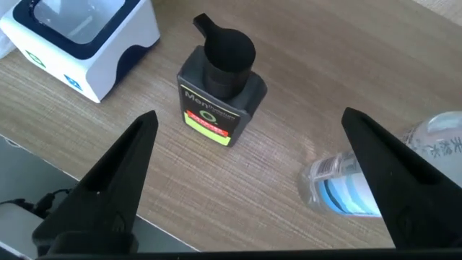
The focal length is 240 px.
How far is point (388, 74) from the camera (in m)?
0.326
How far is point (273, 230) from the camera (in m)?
0.240
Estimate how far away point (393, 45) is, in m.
0.345
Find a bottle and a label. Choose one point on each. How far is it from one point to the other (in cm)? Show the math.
Bottle: pixel (334, 191), depth ~ 19.0 cm
Label: pixel (209, 118), depth ~ 20.0 cm
Difference in the image plane ~ 11.7 cm
Depth difference = 20.0 - 19.0 = 1.0 cm
Straight-line distance = sqrt(difference in the image plane**2 + depth difference**2) = sqrt(11.7**2 + 1.0**2) = 11.7 cm
